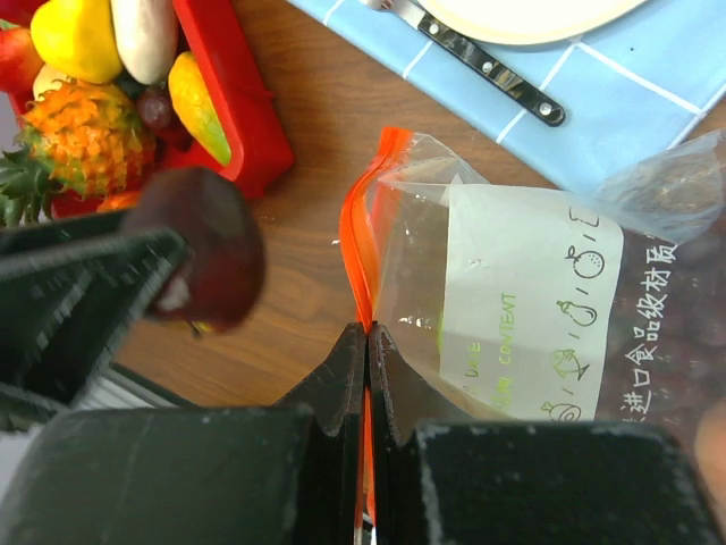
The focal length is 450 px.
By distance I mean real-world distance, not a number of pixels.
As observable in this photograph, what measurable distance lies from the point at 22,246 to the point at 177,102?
0.651ft

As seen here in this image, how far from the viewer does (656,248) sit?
0.753 feet

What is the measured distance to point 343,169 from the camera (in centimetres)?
36.3

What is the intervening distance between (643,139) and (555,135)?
48mm

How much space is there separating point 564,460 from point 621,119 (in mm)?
275

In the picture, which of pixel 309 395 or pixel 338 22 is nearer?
pixel 309 395

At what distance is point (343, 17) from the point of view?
1.081ft

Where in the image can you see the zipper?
[357, 239]

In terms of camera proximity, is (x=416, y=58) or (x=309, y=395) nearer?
(x=309, y=395)

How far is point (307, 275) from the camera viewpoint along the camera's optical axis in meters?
0.402

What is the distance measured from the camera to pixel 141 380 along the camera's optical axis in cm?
58.8

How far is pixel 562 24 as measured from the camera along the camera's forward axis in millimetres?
254

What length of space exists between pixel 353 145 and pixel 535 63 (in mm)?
144

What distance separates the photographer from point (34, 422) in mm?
166

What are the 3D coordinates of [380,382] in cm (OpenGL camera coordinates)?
(0.2, -2.2, -9.6)

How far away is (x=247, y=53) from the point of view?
0.378m

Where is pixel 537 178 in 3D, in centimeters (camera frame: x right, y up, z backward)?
(10.6, 6.5, -28.5)

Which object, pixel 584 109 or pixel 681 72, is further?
pixel 584 109
